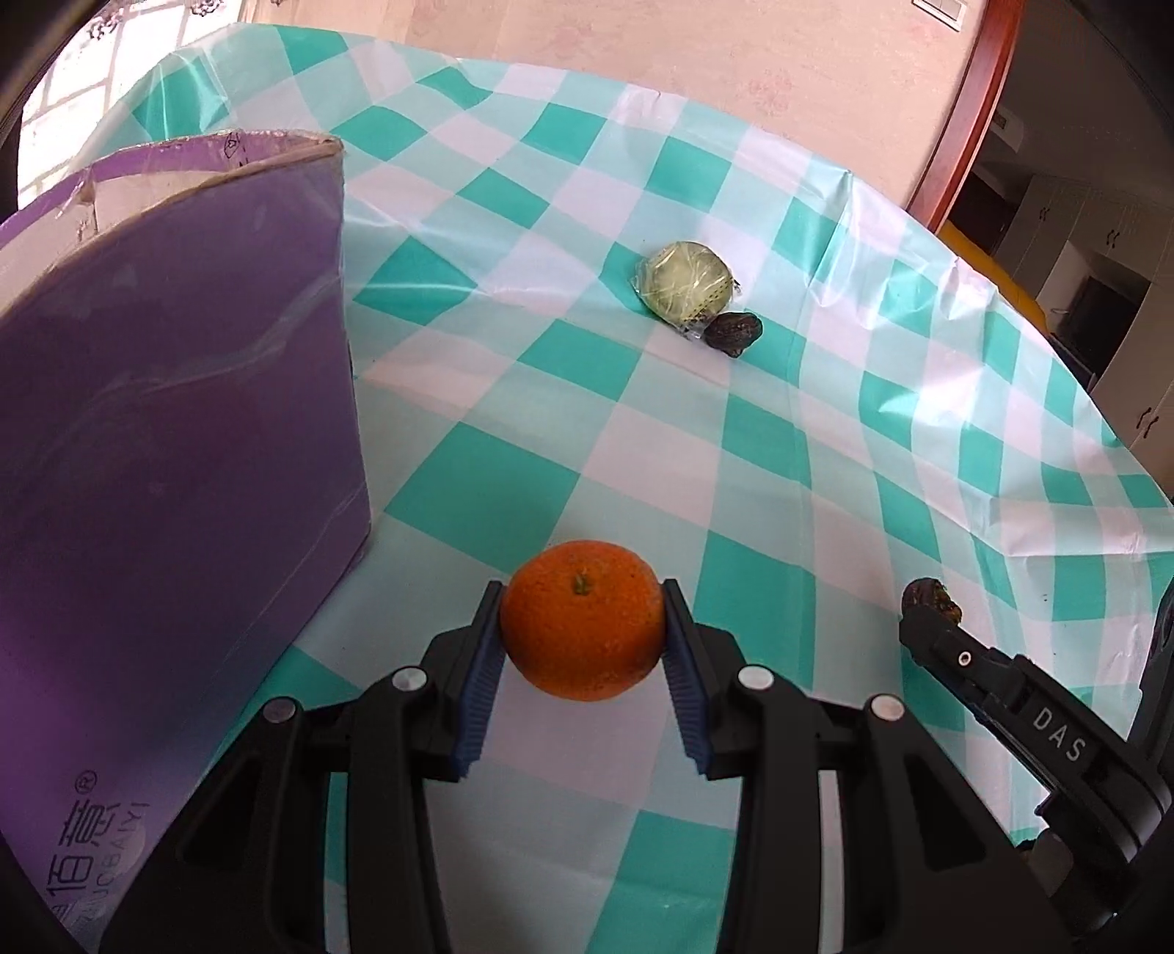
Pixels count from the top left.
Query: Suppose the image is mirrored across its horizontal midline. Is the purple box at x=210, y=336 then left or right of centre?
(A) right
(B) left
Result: (B)
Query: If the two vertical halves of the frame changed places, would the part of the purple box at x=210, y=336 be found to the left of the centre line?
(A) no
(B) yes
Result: (A)
